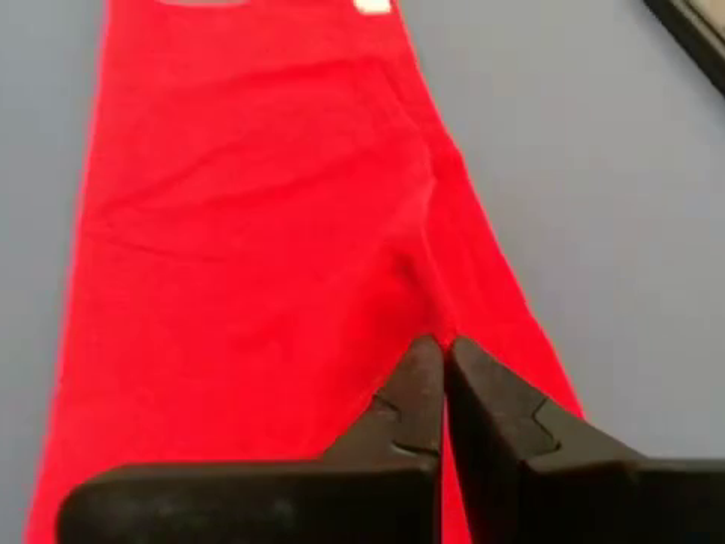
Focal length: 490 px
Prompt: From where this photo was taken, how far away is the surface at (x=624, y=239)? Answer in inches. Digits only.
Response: 10.7

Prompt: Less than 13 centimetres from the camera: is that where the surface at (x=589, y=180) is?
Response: no

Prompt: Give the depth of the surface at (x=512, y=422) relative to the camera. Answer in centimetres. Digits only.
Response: 6.8

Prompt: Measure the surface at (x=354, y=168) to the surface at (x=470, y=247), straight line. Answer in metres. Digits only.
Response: 0.091

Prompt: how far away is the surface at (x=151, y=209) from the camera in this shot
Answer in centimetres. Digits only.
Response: 30.2

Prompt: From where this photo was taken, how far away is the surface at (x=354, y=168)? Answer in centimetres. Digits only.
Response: 31.3

